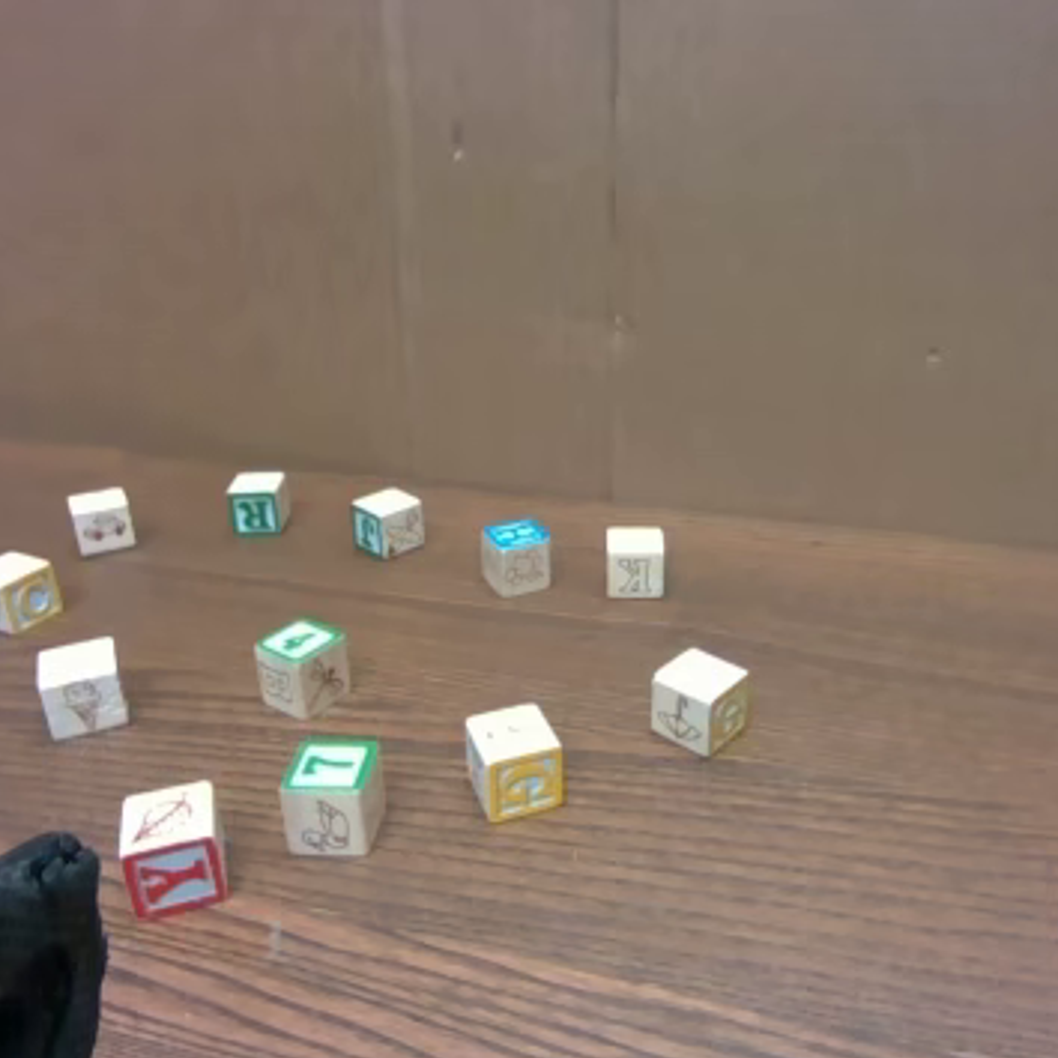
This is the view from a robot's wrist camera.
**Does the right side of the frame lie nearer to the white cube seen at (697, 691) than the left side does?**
Yes.

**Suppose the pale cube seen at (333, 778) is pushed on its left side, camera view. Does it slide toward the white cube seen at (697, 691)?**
Yes.

